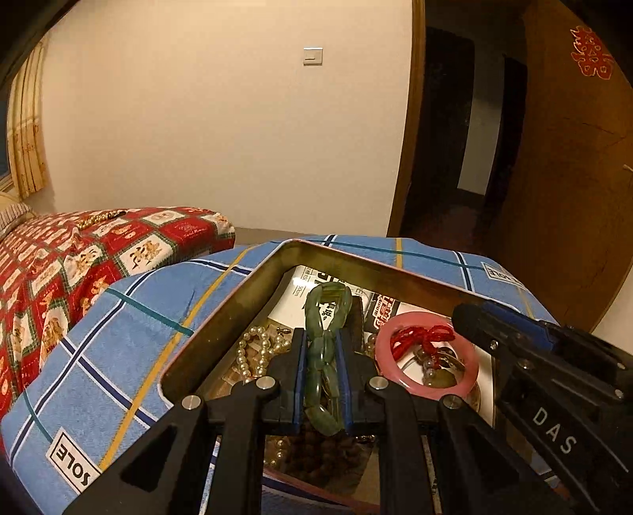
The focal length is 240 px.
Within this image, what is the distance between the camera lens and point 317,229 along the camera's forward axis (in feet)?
4.316

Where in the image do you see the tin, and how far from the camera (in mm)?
[222, 313], 136 mm

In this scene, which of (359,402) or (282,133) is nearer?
(359,402)

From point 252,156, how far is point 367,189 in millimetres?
604

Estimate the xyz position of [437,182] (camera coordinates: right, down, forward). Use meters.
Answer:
(1.368, -1.046, 2.442)

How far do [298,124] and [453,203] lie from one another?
233.9 centimetres

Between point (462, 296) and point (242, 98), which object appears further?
point (242, 98)

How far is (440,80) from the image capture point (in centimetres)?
169.3

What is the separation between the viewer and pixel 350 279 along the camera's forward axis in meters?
0.196

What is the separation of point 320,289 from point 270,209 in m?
1.219

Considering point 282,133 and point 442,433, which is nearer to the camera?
point 442,433

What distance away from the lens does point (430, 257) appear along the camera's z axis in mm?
249

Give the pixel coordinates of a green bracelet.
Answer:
(325, 359)

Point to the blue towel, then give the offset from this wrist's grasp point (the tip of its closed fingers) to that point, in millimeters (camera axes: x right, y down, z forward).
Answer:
[119,337], offset (-164, 18, 15)

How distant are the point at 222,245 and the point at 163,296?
0.260 m

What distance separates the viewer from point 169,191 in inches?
49.36

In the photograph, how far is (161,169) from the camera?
116.5cm

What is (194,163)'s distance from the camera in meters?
1.133

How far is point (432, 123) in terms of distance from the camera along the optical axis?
2027mm

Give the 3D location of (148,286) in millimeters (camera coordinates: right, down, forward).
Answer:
(-161, 12, 189)
